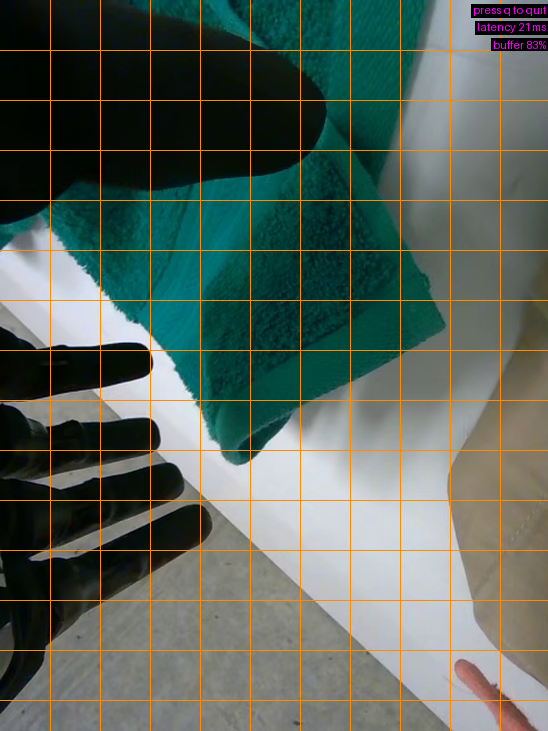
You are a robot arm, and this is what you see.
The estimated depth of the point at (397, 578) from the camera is 31.0cm.
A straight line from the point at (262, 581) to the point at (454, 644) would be 27.1cm long.
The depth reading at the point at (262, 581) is 53.4cm.
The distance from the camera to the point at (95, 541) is 55.3cm.
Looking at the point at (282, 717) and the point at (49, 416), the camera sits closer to the point at (282, 717).
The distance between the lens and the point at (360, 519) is 29.1cm.
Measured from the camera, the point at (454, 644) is 31.3cm away.
